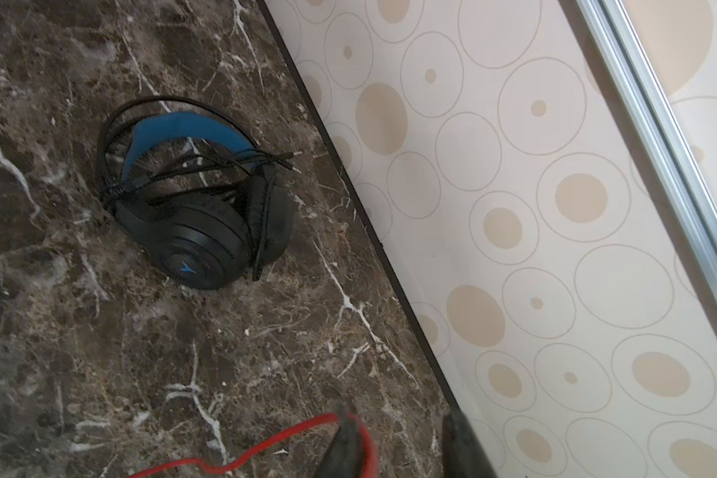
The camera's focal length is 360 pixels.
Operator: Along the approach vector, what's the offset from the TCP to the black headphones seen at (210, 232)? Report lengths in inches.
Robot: 9.7 inches more.
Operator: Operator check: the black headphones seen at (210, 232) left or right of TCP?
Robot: I'd say left.
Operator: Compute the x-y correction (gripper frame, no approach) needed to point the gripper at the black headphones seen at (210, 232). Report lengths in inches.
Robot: The gripper should go 7.1 inches to the left and 2.8 inches down.
